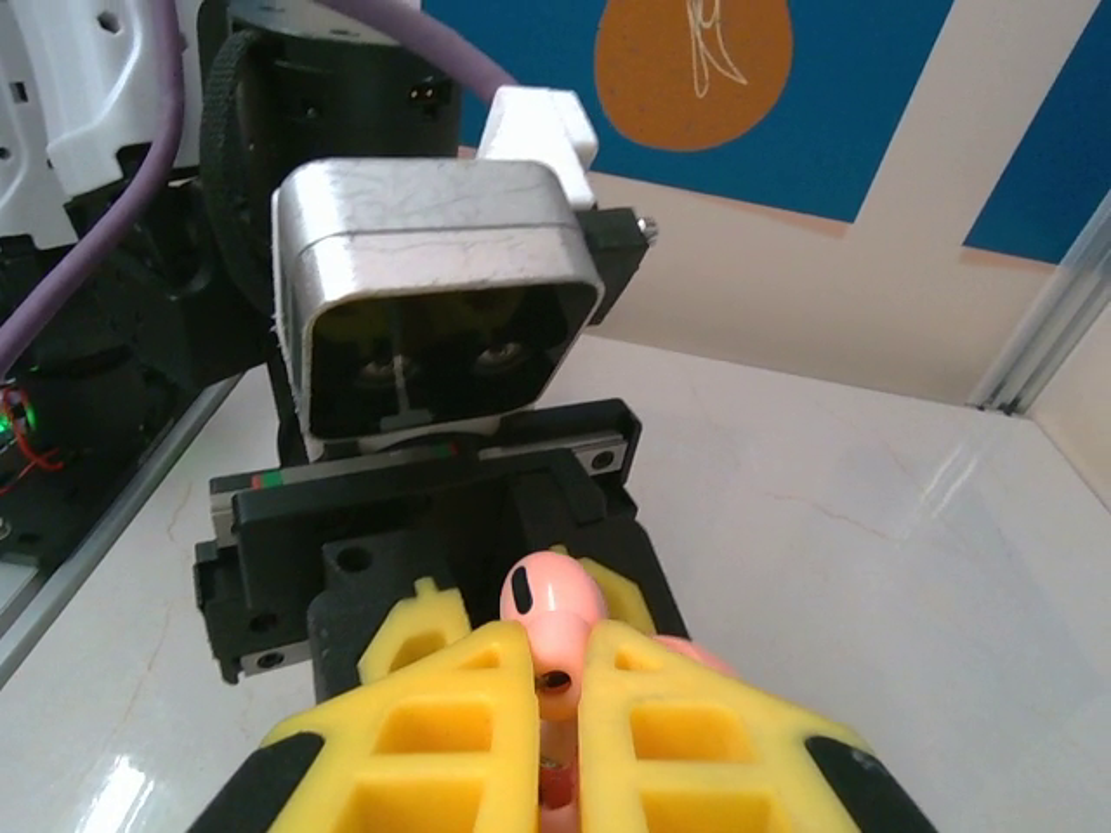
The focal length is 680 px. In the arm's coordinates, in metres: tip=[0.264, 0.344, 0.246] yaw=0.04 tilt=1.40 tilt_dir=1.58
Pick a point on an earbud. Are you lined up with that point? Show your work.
Earbud: at (549, 594)
Going straight down, the gripper lands at: (561, 660)
Error right in the picture ≈ -0.004 m
Error up in the picture ≈ 0.000 m
Picture right, in the arm's axes = (cos(yaw), sin(yaw)) = (cos(0.04), sin(0.04)) = (0.999, 0.040)
Picture up, in the arm's axes = (-sin(yaw), cos(yaw)) = (-0.040, 0.999)
Move = error right · picture right + error up · picture up = -0.004 · (0.999, 0.040) + 0.000 · (-0.040, 0.999) = (-0.004, 0.000) m
Goal = tip + move = (0.264, 0.344) + (-0.004, 0.000) = (0.260, 0.344) m
Length of the move = √((-0.004)² + 0.000²) = 0.004 m
Lined up (within 0.02 m)? 0.004 < 0.02, so yes
